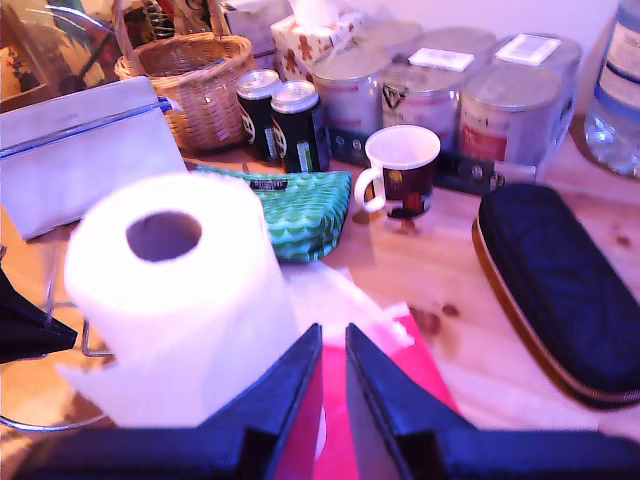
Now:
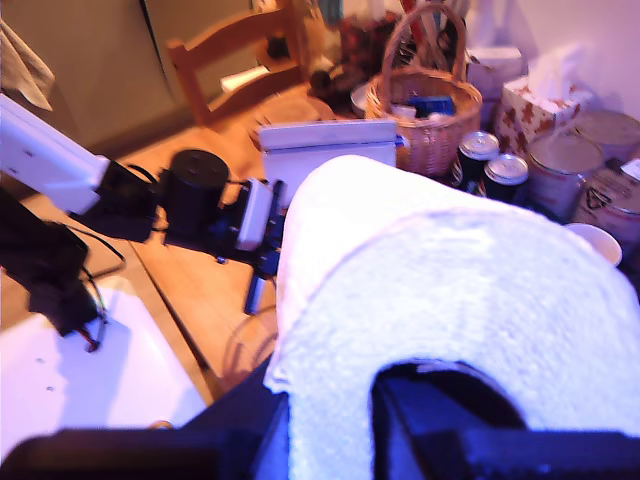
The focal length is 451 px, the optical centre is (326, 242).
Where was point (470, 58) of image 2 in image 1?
[226, 8]
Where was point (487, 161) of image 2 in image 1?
[271, 95]
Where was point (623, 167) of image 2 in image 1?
[412, 58]
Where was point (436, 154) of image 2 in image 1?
[220, 114]
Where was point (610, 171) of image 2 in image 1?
[399, 65]
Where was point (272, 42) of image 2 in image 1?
[22, 78]
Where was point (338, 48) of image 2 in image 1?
[89, 52]
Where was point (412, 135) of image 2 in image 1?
[181, 96]
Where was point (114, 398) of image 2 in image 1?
out of view
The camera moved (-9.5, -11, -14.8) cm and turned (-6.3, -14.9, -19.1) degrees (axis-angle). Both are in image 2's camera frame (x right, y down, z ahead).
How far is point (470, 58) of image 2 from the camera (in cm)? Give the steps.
Match in image 1: (226, 8)
Lens distortion: small
Corrected for the turn = (226, 8) rotated by (6.3, 14.9, 19.1) degrees = (436, -60)
Disparity in y = -60 - 58 = -118 px
Pixels from centre = -60 - 242 = -302 px
Depth = (focal length * move down - pixels from centre * move ahead) / disparity = (451 * (-11) - (-302) * (-14.8)) / (-118) = (-4961 - 4469.6) / (-118) = -9430.6 / (-118) = 79.9 cm
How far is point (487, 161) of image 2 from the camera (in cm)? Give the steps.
Match in image 1: (271, 95)
Lens distortion: small
Corrected for the turn = (271, 95) rotated by (6.3, 14.9, 19.1) degrees = (450, 45)
Disparity in y = 45 - 161 = -116 px
Pixels from centre = 45 - 242 = -197 px
Depth = (focal length * move down - pixels from centre * move ahead) / disparity = (451 * (-11) - (-197) * (-14.8)) / (-116) = (-4961 - 2915.6) / (-116) = -7876.6 / (-116) = 67.9 cm
